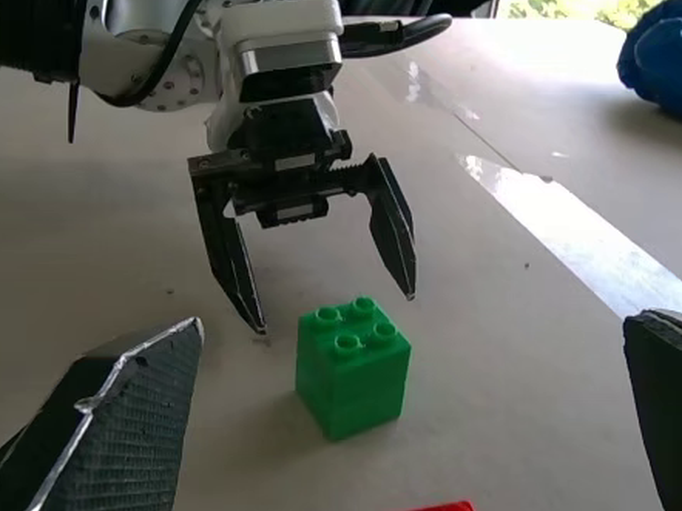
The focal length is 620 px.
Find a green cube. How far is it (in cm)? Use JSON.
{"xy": [352, 352], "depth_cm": 21.4}
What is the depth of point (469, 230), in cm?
37.2
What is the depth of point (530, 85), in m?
0.626
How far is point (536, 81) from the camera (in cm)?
64.5
